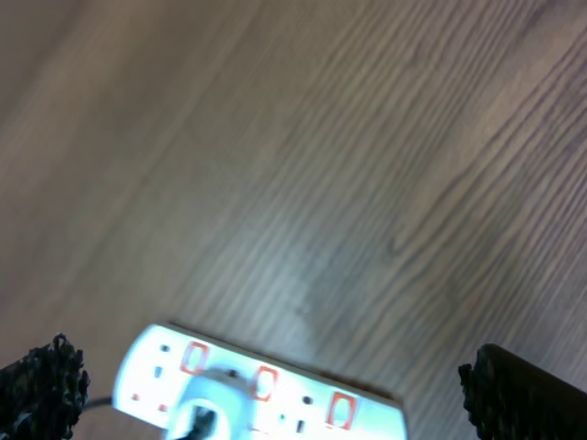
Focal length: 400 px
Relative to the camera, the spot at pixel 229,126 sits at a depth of 33.2 cm.
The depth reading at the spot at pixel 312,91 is 32.5 cm.
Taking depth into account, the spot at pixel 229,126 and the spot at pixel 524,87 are 22.9 cm apart.
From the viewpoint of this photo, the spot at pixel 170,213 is 32.8 cm away.
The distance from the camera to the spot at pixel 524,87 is 29.7 cm.
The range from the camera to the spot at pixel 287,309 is 29.8 cm.
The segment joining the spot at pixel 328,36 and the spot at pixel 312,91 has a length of 5.0 cm.
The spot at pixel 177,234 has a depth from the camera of 32.4 cm.
